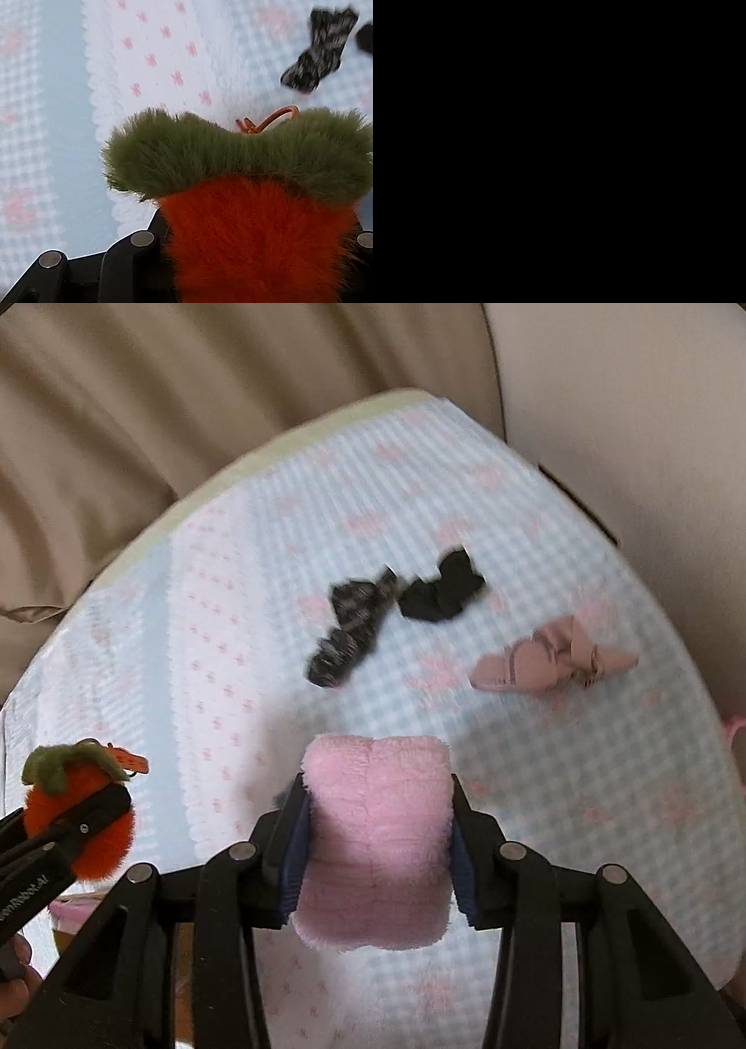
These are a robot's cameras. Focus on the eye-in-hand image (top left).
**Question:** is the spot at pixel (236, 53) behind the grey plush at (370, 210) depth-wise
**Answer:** Yes

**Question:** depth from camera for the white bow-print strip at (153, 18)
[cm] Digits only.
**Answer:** 36.7

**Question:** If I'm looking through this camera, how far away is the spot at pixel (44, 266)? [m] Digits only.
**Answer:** 0.077

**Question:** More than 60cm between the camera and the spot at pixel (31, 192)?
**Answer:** No

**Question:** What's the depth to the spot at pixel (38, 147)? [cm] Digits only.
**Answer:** 34.8

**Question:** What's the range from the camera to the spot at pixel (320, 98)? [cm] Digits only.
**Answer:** 32.0

